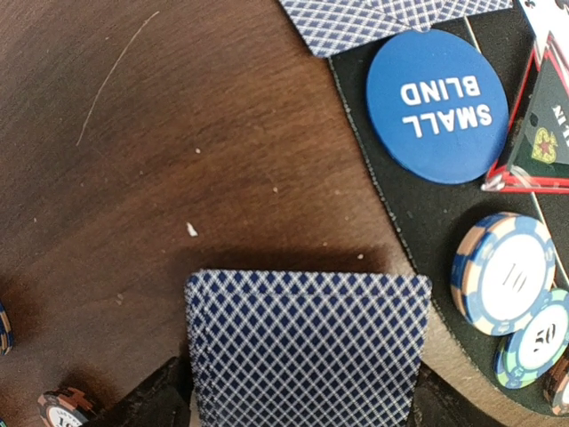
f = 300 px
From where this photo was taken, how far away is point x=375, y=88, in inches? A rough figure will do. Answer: 3in.
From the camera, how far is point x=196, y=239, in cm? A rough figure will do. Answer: 9cm.
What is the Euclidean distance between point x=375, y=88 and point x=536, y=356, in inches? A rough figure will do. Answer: 5in.
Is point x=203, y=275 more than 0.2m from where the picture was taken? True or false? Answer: False.
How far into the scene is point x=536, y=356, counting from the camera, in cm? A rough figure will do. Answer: 8cm.
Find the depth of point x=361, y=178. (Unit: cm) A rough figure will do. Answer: 9cm.
